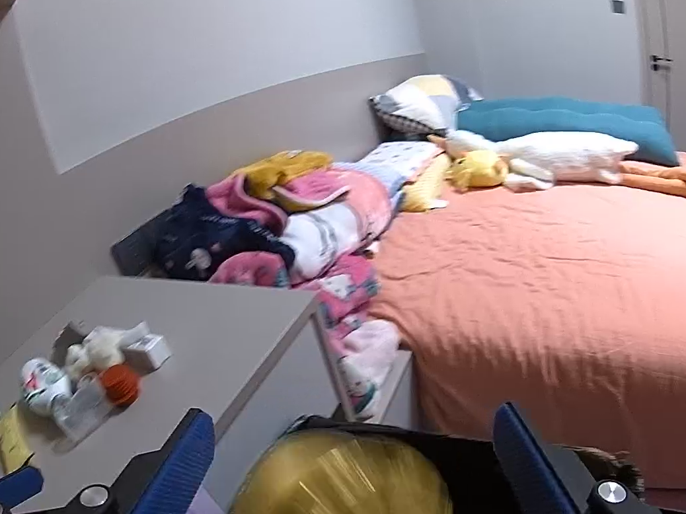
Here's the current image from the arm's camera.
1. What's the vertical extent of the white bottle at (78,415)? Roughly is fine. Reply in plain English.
It's 4 centimetres tall.
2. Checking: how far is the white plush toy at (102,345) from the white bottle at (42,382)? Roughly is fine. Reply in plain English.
Looks like 10 centimetres.
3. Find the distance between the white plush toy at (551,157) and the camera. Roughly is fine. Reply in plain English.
Maybe 130 centimetres.
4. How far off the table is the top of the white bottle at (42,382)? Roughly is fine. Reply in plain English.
Its top is 4 centimetres up.
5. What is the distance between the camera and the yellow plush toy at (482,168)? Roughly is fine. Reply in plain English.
134 centimetres, roughly.
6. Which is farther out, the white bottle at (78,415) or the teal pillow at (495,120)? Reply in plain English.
The teal pillow is deeper.
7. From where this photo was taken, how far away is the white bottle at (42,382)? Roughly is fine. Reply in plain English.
Close to 37 centimetres.
